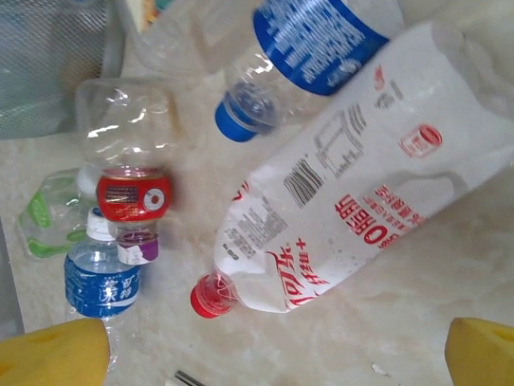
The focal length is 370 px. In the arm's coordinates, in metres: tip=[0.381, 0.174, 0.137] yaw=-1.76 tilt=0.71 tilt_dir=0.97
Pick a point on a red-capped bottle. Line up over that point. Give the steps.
Red-capped bottle: at (351, 219)
Spot straight below the gripper: (428, 228)
Error right in the image: about -0.024 m
Error up in the image: about 0.009 m
Image right, in the arm's axes = (cos(yaw), sin(yaw)) = (cos(-1.76), sin(-1.76)) = (-0.188, -0.982)
Image up, in the arm's axes = (-sin(yaw), cos(yaw)) = (0.982, -0.188)
Move = error right * image right + error up * image up = -0.024 * (-0.188, -0.982) + 0.009 * (0.982, -0.188) = (0.013, 0.022) m
Target = tip + move = (0.381, 0.174) + (0.013, 0.022) = (0.394, 0.196) m
Length of the move = sqrt(0.013^2 + 0.022^2) = 0.026 m
Lined up already (within 0.02 m)? 0.026 >= 0.02, so no
